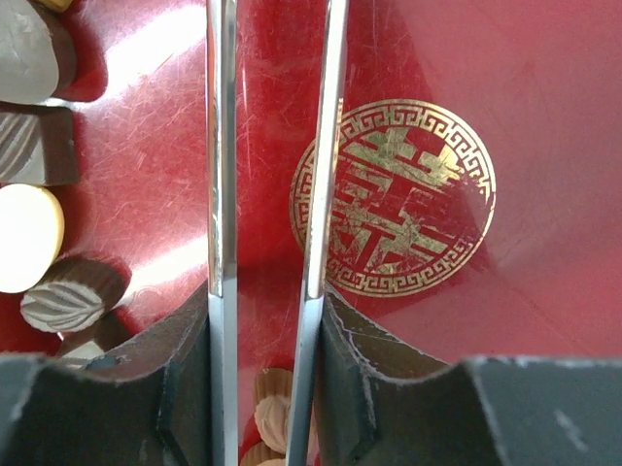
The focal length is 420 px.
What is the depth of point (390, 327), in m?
0.16
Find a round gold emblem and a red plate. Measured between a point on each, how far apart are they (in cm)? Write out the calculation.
Round gold emblem: at (413, 206), depth ≈ 14.4 cm
Red plate: at (507, 235), depth ≈ 14.6 cm
Offset across the image ≈ 3.5 cm
Depth offset = 14.6 - 14.4 = 0.2 cm
Distance = √(offset across the image² + depth offset²) = √(3.5² + 0.2²) = 3.5 cm
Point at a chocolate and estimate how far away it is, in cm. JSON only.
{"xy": [10, 48], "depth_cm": 11.9}
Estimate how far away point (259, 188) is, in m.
0.14
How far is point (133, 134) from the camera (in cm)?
14.1
